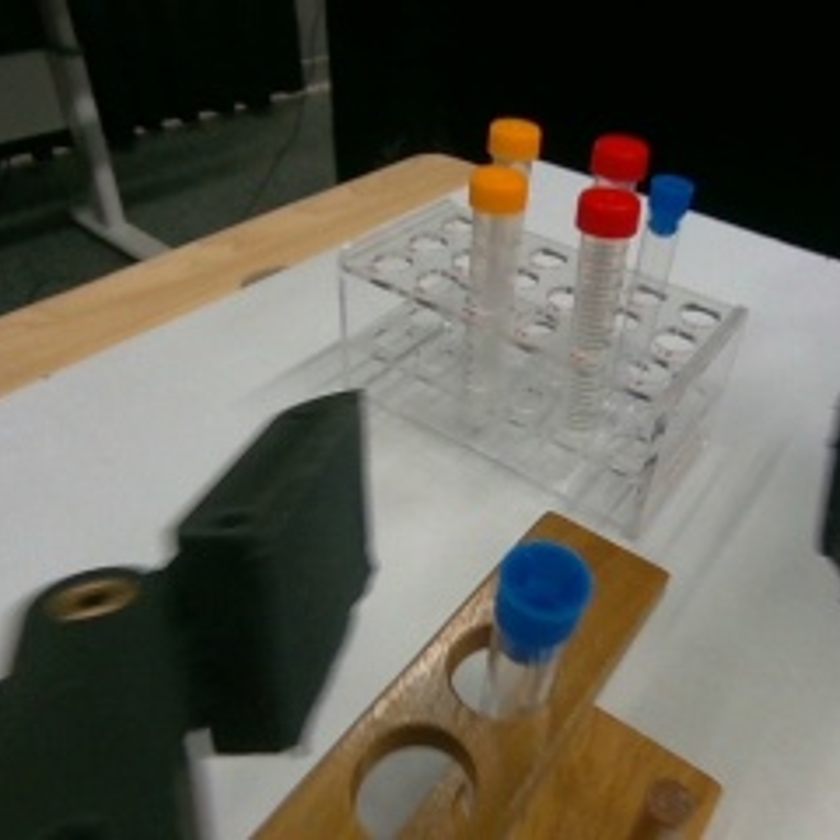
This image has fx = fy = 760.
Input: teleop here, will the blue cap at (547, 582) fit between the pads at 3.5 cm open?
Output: yes
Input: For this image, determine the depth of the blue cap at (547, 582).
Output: 13.1 cm
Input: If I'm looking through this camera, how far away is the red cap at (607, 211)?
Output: 24.6 cm
